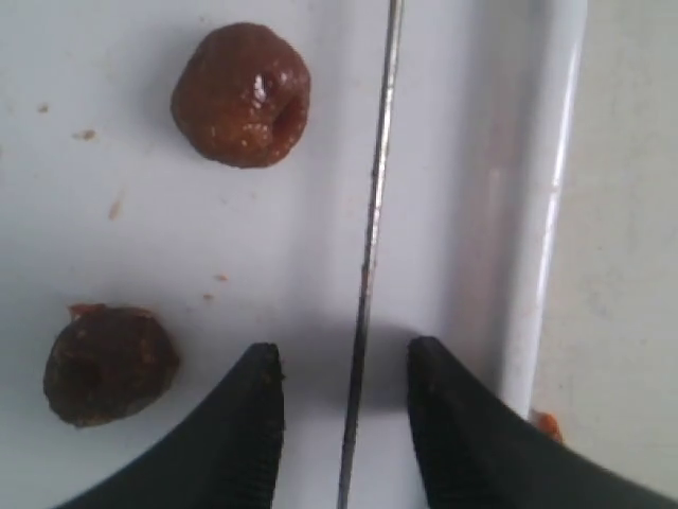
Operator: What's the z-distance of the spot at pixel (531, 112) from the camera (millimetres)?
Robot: approx. 105 mm
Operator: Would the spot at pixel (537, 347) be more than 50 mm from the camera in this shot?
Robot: yes
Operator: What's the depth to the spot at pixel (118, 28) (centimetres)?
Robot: approx. 12.1 cm
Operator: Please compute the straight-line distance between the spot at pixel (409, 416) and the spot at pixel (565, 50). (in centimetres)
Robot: approx. 8.3 cm
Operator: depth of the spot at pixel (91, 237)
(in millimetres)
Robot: approx. 132 mm
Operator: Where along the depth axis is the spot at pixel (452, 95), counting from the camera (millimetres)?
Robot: approx. 112 mm
